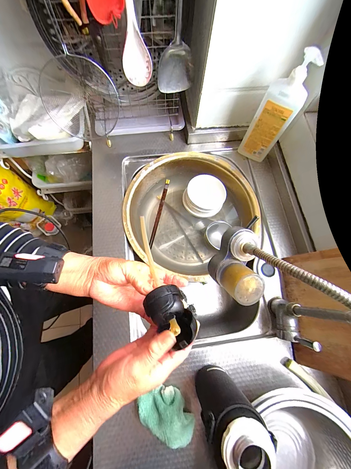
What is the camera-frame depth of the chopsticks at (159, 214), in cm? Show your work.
Edges: (168, 179), (150, 247)
Physical size across the view ≈ 22.8 cm
Apparent size = √((168 − 150)² + (247 − 179)²) = 70 px
Focal length ≈ 190 px
Depth = focal length × physical size ÷ apparent size = 190 × 22.8 ÷ 70 = 61.9 cm
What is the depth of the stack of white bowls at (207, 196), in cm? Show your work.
Edges: (182, 196), (226, 196)
Physical size across the view ≈ 14.3 cm
Apparent size = 226 − 182 = 44 px
Depth = focal length × physical size ÷ apparent size = 190 × 14.3 ÷ 44 = 61.8 cm
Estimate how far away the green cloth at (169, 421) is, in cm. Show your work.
Edges: (151, 391), (183, 447)
Physical size across the view ≈ 13.2 cm
Apparent size = √((183 − 151)² + (447 − 391)²) = 64 px
Depth = focal length × physical size ÷ apparent size = 190 × 13.2 ÷ 64 = 39.2 cm
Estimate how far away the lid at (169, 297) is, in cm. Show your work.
Edges: (141, 228), (198, 332)
Physical size across the view ≈ 19.6 cm
Apparent size = √((198 − 141)² + (332 − 228)²) = 119 px
Depth = focal length × physical size ÷ apparent size = 190 × 19.6 ÷ 119 = 31.3 cm
